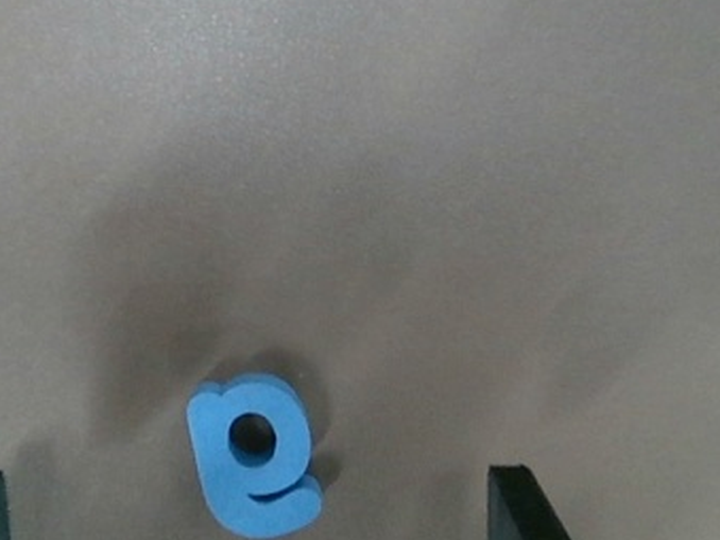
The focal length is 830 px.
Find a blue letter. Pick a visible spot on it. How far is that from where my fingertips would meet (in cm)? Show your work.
Where the fingertips would meet: pixel (250, 481), depth ≈ 16.4 cm
Blue letter: pixel (260, 496), depth ≈ 16.8 cm
Ahead = object depth - fingertip depth = 16.8 - 16.4 = 0.4 cm
Right of the fingertips ≈ 0.2 cm
Down from the fingertips ≈ 0.5 cm
Total distance = sqrt(ahead^2 + right^2 + down^2) = sqrt(0.4^2 + 0.2^2 + 0.5^2) = 0.7 cm
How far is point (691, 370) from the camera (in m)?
0.175
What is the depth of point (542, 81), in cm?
16.8
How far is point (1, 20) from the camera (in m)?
0.162
